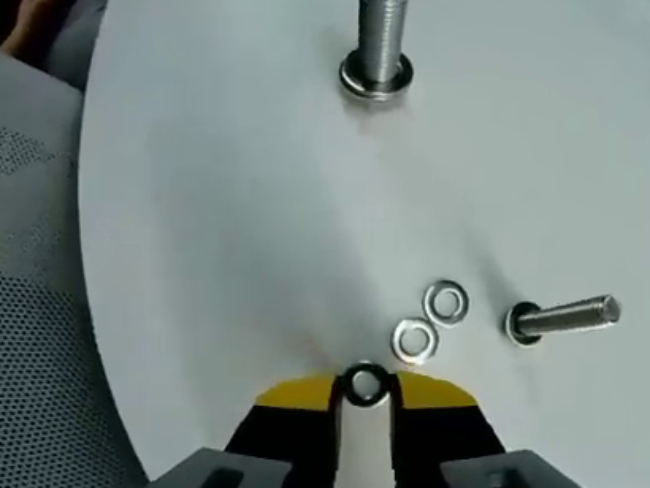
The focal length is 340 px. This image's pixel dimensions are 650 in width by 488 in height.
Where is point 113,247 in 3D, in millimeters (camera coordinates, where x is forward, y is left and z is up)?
(150, 111, -4)

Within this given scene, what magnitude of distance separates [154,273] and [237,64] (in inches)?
5.05

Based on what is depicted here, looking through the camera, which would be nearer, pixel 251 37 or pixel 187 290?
pixel 187 290

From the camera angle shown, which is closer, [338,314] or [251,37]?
[338,314]

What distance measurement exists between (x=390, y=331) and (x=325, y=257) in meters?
0.041

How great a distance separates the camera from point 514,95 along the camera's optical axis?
0.156 metres

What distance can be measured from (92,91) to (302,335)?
0.230 m

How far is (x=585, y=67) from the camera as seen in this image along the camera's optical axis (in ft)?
0.529

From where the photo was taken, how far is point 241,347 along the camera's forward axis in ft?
0.433

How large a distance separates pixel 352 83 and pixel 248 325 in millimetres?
119

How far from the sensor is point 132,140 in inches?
6.61

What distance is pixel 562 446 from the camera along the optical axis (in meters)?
0.105

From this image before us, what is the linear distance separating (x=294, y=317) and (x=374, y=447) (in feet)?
0.209

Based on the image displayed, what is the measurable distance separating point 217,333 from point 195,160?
8.6 cm

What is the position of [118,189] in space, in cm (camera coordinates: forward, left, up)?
(15.9, 11.6, 2.8)

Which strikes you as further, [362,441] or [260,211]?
[260,211]

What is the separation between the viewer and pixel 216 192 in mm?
152

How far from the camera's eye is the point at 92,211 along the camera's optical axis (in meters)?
0.157

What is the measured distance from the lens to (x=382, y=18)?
0.352 feet

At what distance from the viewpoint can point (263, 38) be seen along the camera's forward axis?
181mm

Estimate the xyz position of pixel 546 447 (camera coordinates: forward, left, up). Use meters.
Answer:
(0.106, -0.097, -0.095)
